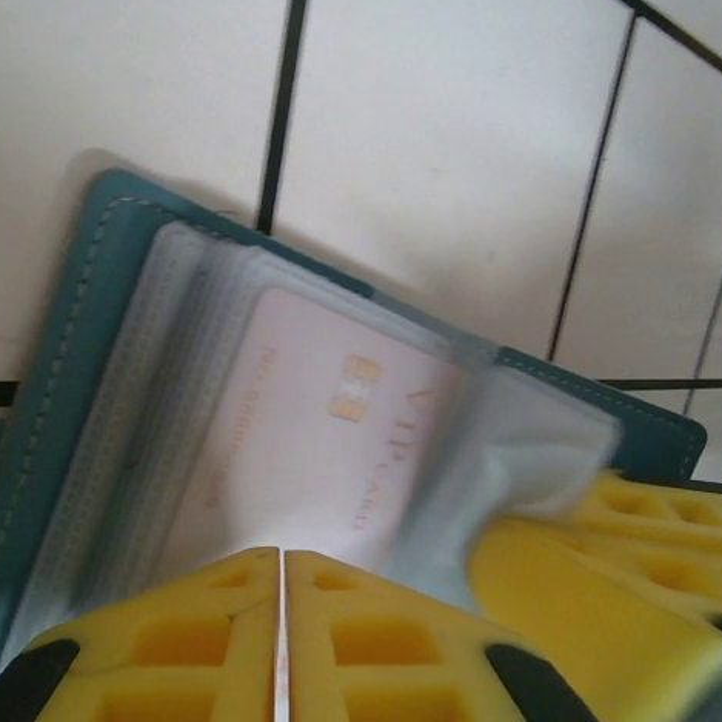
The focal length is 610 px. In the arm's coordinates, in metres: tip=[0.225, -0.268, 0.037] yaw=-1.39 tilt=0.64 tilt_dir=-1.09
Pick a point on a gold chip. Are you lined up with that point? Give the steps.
Gold chip: at (348, 411)
Spot straight below the gripper: (240, 540)
Error right in the image ≈ 0.022 m
Error up in the image ≈ 0.019 m
Image right, in the arm's axes = (cos(yaw), sin(yaw)) = (cos(-1.39), sin(-1.39)) = (0.180, -0.984)
Image up, in the arm's axes = (-sin(yaw), cos(yaw)) = (0.984, 0.180)
Move = error right * image right + error up * image up = 0.022 * (0.180, -0.984) + 0.019 * (0.984, 0.180) = (0.023, -0.018) m
New position = tip + move = (0.225, -0.268) + (0.023, -0.018) = (0.248, -0.286) m
Length of the move = sqrt(0.023^2 + (-0.018)^2) = 0.029 m
Lined up (within 0.02 m)? 0.029 >= 0.02, so no
